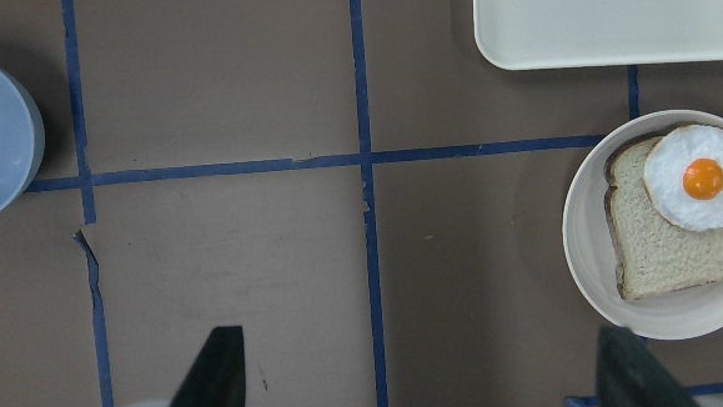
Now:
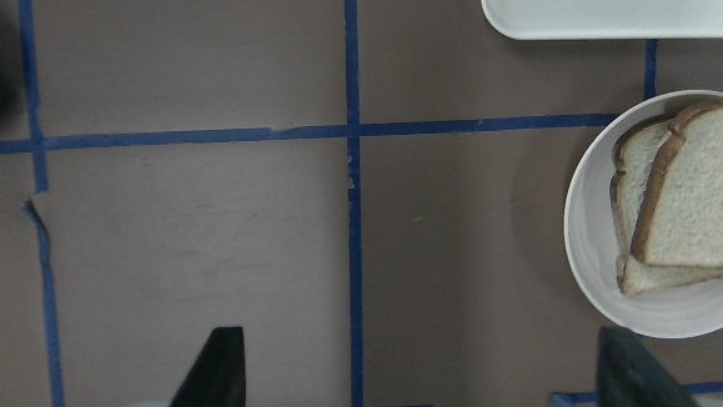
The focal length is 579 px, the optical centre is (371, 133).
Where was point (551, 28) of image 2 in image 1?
[540, 59]
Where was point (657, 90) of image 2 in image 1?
[641, 111]
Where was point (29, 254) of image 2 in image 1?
[79, 280]
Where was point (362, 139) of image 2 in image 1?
[375, 166]
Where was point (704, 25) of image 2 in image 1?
[681, 50]
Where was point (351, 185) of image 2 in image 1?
[366, 208]
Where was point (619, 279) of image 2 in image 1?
[619, 286]
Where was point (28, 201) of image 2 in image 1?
[78, 232]
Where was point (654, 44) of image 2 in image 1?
[635, 70]
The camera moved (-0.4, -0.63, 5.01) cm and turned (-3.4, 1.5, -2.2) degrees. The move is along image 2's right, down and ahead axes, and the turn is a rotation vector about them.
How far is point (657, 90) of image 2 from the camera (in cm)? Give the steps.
Match in image 1: (641, 111)
Lens distortion: small
With the camera's turn undone = (641, 111) rotated by (3.4, -1.5, 2.2) degrees = (625, 87)
Disparity in x = 625 - 657 = -32 px
Pixels from centre = 625 - 371 = 254 px
Depth = (focal length × move right - pixels from centre × move ahead) / disparity = (579 × (-0.4) - 254 × 5.01) / (-32) = (-231.6 - 1272.54) / (-32) = -1504.14 / (-32) = 47.0 cm
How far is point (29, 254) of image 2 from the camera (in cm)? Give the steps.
Match in image 1: (79, 280)
Lens distortion: small
With the camera's turn undone = (79, 280) rotated by (3.4, -1.5, 2.2) degrees = (59, 234)
Disparity in x = 59 - 29 = 30 px
Pixels from centre = 59 - 371 = -312 px
Depth = (focal length × move right - pixels from centre × move ahead) / disparity = (579 × (-0.4) - (-312) × 5.01) / 30 = (-231.6 - (-1563.12)) / 30 = 1331.52 / 30 = 44.4 cm
